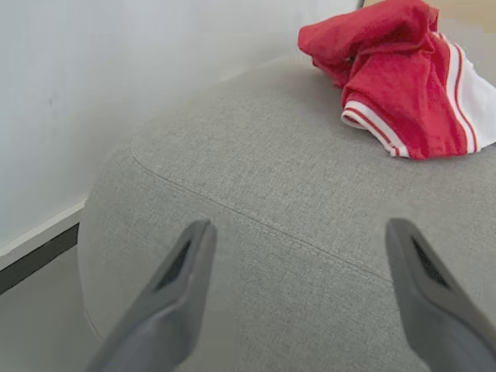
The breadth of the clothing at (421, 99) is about 132mm.
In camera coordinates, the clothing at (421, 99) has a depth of 370mm.
